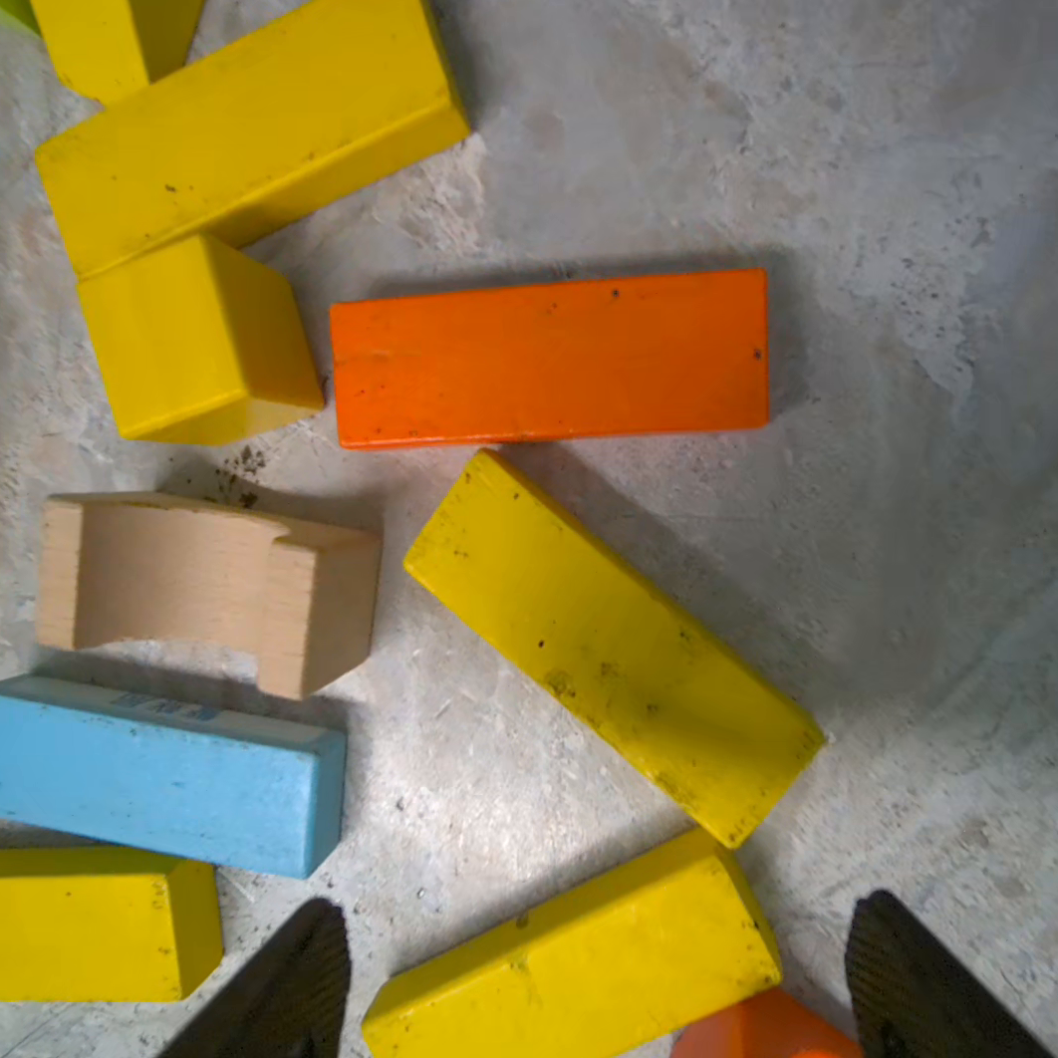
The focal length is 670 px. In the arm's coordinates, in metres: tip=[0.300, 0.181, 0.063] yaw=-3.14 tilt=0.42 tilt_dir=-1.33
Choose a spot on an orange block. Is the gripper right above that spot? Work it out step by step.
Orange block: at (628, 354)
Going straight down, the gripper lands at: (605, 767)
Offset right in the picture ≈ 0.004 m
Offset up in the picture ≈ 0.085 m
Picture right, in the arm's axes = (cos(yaw), sin(yaw)) = (cos(-3.14), sin(-3.14)) = (-1.000, -0.002)
Picture up, in the arm's axes = (-sin(yaw), cos(yaw)) = (0.002, -1.000)
Move = offset right * picture right + offset up * picture up = 0.004 * (-1.000, -0.002) + 0.085 * (0.002, -1.000) = (-0.004, -0.085) m
Target = tip + move = (0.300, 0.181) + (-0.004, -0.085) = (0.296, 0.096) m
Distance to move = sqrt((-0.004)^2 + (-0.085)^2) = 0.085 m
Lined up (within 0.02 m)? 0.085 >= 0.02, so no
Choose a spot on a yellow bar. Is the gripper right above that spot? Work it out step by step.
Yellow bar: at (720, 740)
Going straight down, the gripper lands at: (605, 767)
Offset right in the picture ≈ 0.024 m
Offset up in the picture ≈ 0.012 m
Picture right, in the arm's axes = (cos(yaw), sin(yaw)) = (cos(-3.14), sin(-3.14)) = (-1.000, -0.002)
Picture up, in the arm's axes = (-sin(yaw), cos(yaw)) = (0.002, -1.000)
Move = offset right * picture right + offset up * picture up = 0.024 * (-1.000, -0.002) + 0.012 * (0.002, -1.000) = (-0.024, -0.012) m
Target = tip + move = (0.300, 0.181) + (-0.024, -0.012) = (0.276, 0.169) m
Distance to move = sqrt((-0.024)^2 + (-0.012)^2) = 0.027 m
Lined up (within 0.02 m)? 0.027 >= 0.02, so no
